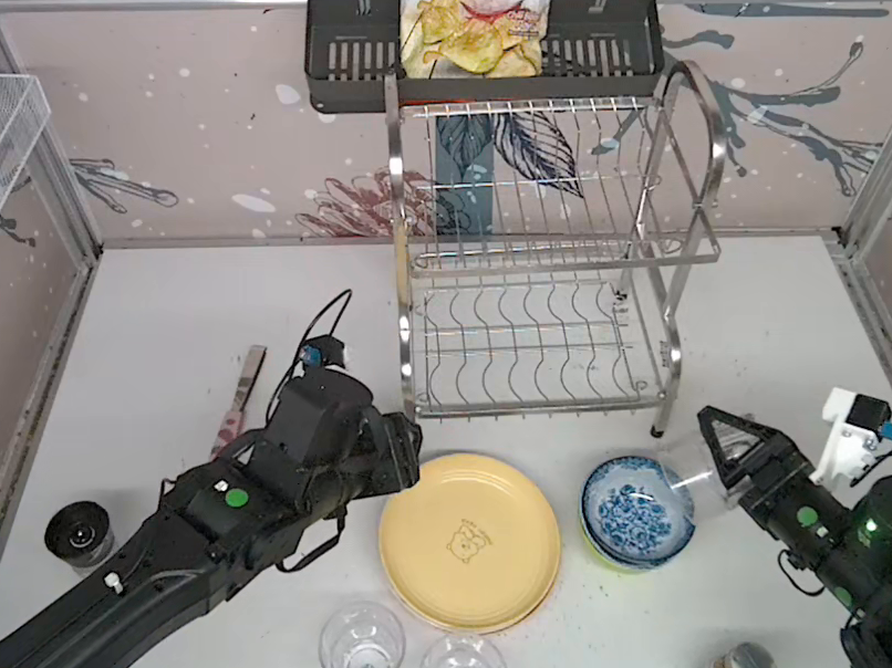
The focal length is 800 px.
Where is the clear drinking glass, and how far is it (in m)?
(363, 648), 0.845 m
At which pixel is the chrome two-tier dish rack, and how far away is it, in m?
(548, 277), 1.119 m
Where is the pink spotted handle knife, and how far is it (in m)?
(251, 366), 1.077 m
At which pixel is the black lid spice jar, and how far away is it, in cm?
(69, 526), 81.6 cm
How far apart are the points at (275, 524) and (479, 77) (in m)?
0.553
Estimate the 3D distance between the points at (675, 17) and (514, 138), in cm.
27.3
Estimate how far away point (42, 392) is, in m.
1.123
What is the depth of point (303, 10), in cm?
91.5
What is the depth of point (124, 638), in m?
0.476
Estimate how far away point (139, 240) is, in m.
1.270
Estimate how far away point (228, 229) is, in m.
1.261
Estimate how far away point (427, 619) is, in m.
0.827
